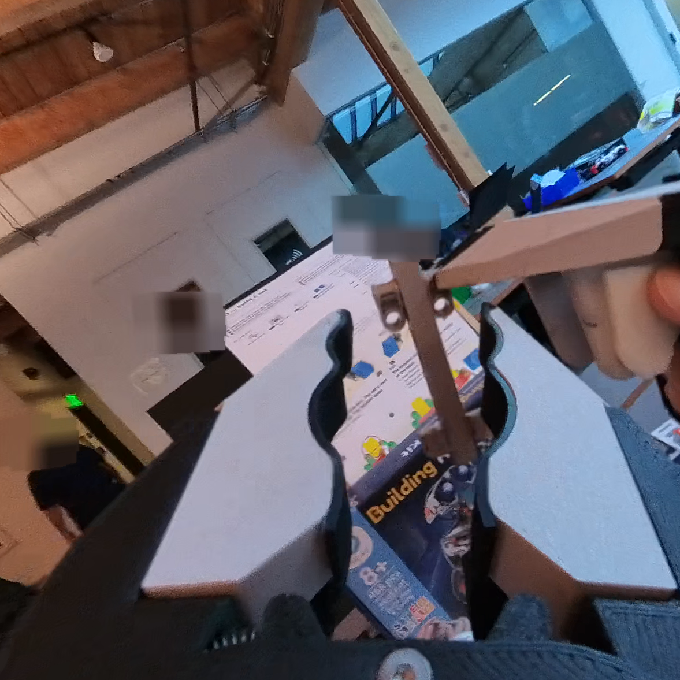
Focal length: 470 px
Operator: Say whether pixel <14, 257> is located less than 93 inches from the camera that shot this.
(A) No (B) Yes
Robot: A
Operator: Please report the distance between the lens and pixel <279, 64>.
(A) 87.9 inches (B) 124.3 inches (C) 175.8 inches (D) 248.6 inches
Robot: C
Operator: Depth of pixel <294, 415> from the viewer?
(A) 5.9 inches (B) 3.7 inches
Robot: B
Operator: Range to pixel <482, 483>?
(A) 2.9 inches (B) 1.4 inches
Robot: A
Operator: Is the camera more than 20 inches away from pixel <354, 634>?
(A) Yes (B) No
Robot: A
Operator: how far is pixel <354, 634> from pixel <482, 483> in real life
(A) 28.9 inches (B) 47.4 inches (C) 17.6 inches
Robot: A
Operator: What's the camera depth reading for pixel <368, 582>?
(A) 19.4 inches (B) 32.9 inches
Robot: A
